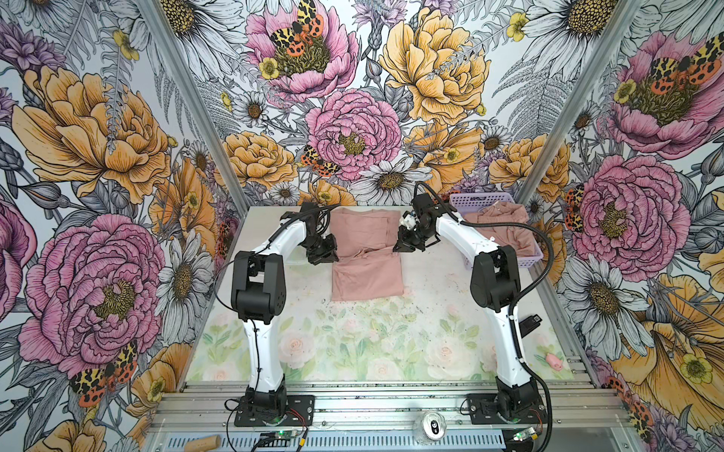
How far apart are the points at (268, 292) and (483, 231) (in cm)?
84.8
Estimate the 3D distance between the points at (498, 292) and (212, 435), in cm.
76.8
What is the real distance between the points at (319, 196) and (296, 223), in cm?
53.8
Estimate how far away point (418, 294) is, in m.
0.98
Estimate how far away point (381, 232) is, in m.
1.14
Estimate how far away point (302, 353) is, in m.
0.85
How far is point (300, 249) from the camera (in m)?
0.83
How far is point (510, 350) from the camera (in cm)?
64.2
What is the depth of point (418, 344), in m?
0.87
